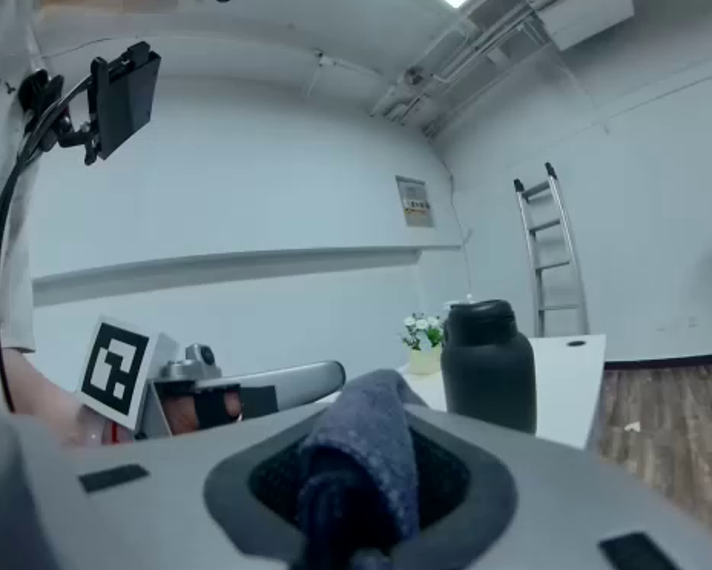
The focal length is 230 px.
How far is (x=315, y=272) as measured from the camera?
5.838ft

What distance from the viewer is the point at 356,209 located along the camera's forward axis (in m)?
1.934

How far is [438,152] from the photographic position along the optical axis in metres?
2.728

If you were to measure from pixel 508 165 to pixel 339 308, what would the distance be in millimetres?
2248

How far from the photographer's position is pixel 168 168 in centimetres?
125.1

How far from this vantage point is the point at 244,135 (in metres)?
1.547

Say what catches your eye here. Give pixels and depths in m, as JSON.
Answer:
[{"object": "kettle", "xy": [490, 358], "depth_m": 0.256}]

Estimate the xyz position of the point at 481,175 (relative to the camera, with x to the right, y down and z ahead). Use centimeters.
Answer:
(141.1, -124.5, 230.3)

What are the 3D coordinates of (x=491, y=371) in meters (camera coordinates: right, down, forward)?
(0.168, 0.107, 0.253)

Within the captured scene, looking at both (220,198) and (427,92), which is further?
(427,92)

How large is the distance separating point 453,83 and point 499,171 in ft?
3.802

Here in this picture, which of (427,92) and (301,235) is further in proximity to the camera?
(427,92)

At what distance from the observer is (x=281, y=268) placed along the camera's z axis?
1660mm

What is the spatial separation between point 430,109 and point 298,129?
1.646 meters

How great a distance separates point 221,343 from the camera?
4.534ft

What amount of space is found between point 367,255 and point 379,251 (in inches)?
5.85

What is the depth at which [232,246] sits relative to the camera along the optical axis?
1.408 metres

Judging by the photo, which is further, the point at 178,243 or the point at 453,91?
the point at 453,91
